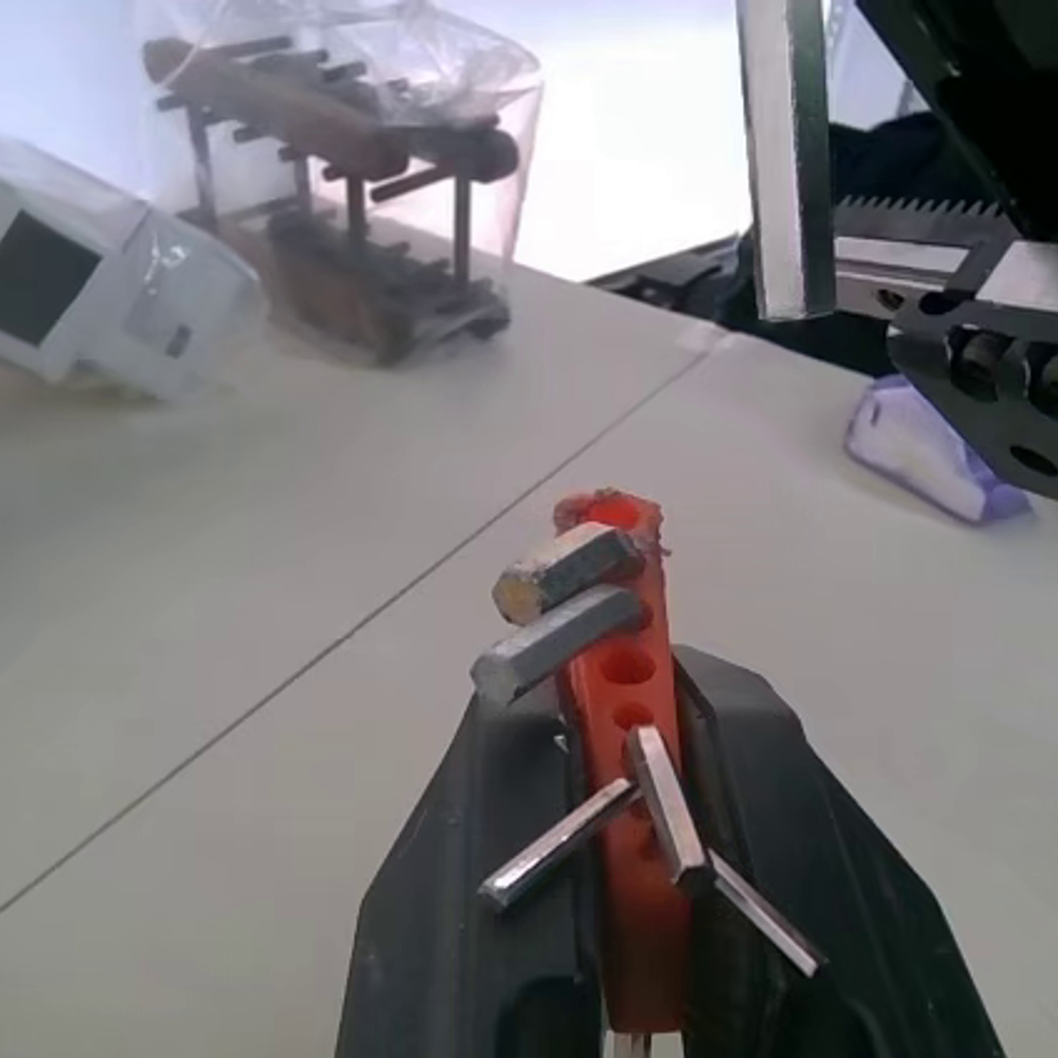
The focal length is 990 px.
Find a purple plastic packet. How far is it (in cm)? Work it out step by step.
Position in the image: (899, 435)
Opposite edges: (862, 402), (988, 523)
Size in pixels = √((988 - 862)² + (523 - 402)²) = 175 px
Physical size ≈ 9.6 cm
Distance from the camera = focal length · physical size / size in pixels = 990 · 9.6 / 175 = 54.3 cm
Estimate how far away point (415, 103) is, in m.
0.504
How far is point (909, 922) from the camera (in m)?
0.062
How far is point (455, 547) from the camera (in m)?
0.419
